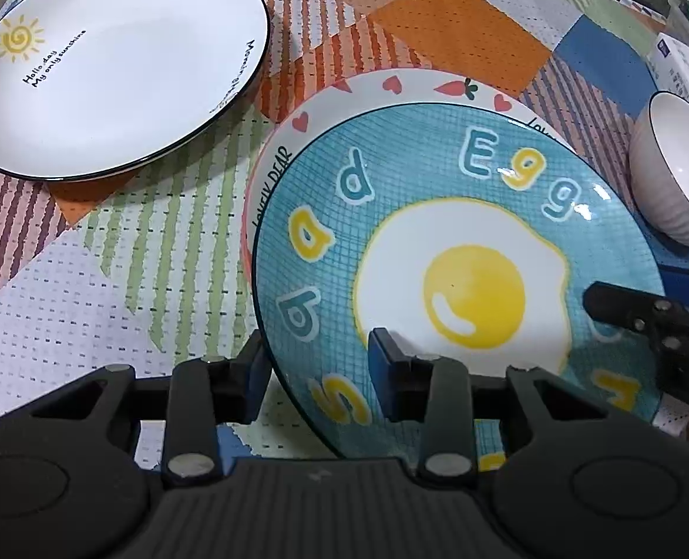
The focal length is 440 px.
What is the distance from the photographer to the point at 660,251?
0.265 m

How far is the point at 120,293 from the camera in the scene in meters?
0.194

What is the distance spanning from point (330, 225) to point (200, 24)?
0.592 feet

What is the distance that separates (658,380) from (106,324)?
251mm

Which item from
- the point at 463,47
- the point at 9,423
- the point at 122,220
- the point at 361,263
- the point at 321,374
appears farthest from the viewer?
the point at 463,47

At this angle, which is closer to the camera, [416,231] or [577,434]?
[577,434]

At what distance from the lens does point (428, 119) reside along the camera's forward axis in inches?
7.76

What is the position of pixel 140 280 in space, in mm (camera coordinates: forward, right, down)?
(198, -99, 2)

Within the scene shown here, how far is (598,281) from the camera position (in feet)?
0.635

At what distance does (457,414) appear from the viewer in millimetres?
81

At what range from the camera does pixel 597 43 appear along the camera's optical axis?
1.113 feet

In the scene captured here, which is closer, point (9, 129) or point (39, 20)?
point (9, 129)

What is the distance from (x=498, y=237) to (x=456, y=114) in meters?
0.063

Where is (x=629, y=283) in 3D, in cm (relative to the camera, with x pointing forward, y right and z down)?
(18.9, 14.5, 0.5)

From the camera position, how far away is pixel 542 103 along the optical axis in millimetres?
288

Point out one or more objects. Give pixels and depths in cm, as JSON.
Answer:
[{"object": "white bowl", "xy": [687, 179], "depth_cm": 26.7}, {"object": "sun", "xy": [20, 38], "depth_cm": 20.8}]

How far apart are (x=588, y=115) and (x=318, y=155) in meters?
0.250

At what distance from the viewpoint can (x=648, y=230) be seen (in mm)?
268
